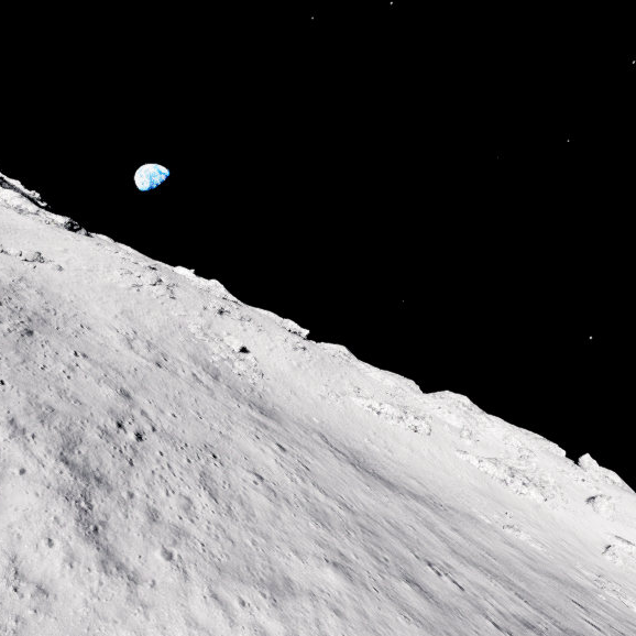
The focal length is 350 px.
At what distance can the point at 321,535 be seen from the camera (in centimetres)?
1577

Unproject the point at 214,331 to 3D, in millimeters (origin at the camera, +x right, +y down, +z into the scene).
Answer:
(-12560, 1750, 43033)

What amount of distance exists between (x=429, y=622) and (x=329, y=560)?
14.1ft

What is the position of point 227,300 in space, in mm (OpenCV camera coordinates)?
(-14614, -2643, 57326)

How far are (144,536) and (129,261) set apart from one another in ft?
155

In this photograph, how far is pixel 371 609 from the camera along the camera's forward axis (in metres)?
12.6

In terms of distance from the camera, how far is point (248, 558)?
40.5 feet

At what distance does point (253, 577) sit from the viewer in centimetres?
1165

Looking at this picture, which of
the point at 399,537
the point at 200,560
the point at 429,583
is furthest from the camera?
the point at 399,537

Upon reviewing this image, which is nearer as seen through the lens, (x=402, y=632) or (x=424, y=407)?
(x=402, y=632)

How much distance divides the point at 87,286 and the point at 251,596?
115 feet

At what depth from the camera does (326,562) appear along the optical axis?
46.1 ft

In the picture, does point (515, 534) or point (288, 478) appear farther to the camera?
point (515, 534)

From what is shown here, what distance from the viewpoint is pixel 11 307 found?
73.0 ft

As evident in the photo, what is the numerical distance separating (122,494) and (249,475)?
21.6ft

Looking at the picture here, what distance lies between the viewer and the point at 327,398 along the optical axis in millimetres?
44651

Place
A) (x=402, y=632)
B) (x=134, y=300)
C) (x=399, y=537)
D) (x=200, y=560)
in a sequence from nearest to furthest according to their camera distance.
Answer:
(x=200, y=560), (x=402, y=632), (x=399, y=537), (x=134, y=300)

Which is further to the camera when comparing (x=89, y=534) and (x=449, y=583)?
(x=449, y=583)

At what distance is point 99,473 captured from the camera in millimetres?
12670

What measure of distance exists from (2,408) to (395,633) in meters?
16.0

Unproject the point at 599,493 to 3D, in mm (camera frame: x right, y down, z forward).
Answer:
(40741, 25519, 49795)

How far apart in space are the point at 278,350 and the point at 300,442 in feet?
76.6

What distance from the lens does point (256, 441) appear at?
22.5m
